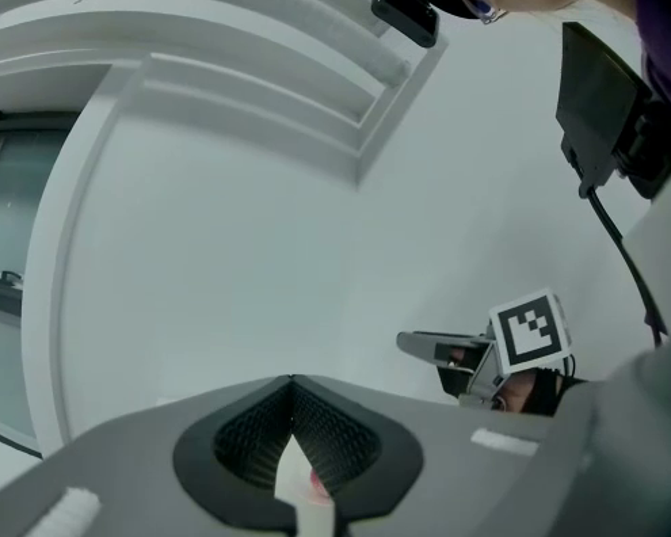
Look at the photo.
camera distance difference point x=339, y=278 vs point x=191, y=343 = 322 mm.
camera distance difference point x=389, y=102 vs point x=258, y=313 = 224 mm.
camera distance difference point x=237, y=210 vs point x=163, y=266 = 136 mm.
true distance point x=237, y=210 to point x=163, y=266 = 270 mm.
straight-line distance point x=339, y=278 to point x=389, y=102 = 823 mm.
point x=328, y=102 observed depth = 822 mm.
